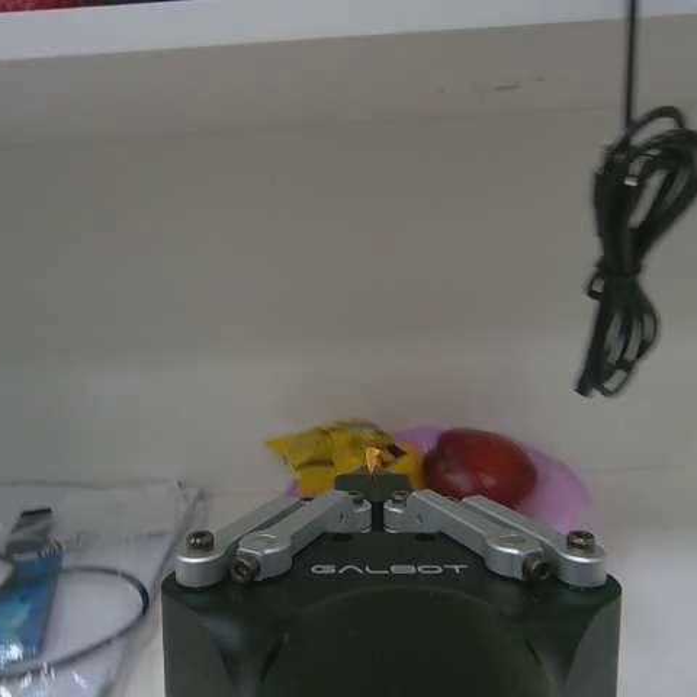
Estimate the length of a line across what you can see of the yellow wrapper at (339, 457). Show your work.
Actual span ~ 10.2 cm
Edges: (284, 462), (418, 450)
Span in the image = sqrt((418 - 284)**2 + (462 - 450)**2) = 135 px
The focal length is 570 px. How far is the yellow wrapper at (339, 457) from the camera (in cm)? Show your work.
Distance = focal length * actual span / span in the image = 570 * 10.2 / 135 = 43.1 cm
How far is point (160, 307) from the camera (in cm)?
50.1
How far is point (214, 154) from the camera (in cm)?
46.5
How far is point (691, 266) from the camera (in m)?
0.491
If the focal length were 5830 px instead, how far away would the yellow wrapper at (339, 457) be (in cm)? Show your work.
Distance = focal length * actual span / span in the image = 5830 * 10.2 / 135 = 440.5 cm
